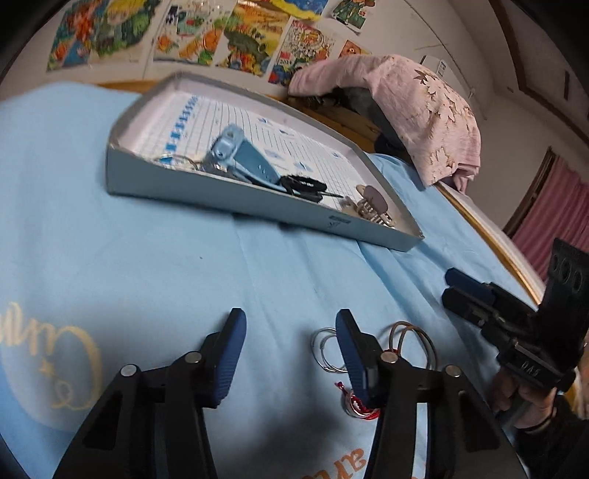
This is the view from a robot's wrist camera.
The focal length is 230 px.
Tell me the distance from the camera to the spot at pixel (x=464, y=251).
28.7 centimeters, roughly.
Find out if the spot at pixel (x=287, y=159) is farther than 47 centimeters from the camera
Write 1 for yes and 0 for no.
0
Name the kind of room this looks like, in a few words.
A bedroom
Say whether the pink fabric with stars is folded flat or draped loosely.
The pink fabric is draped loosely.
Tell me how far into the scene the spot at pixel (x=391, y=75) sits, measured from the camera.
I'd estimate 43.6 centimeters.
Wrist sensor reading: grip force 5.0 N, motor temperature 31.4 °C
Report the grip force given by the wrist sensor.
The grip force is 5.0 N.
For this image, determine the depth of the blue bedsheet seen at (x=147, y=265).
It's about 10.6 centimeters away.
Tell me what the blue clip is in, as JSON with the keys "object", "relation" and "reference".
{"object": "blue clip", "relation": "in", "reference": "grey tray"}
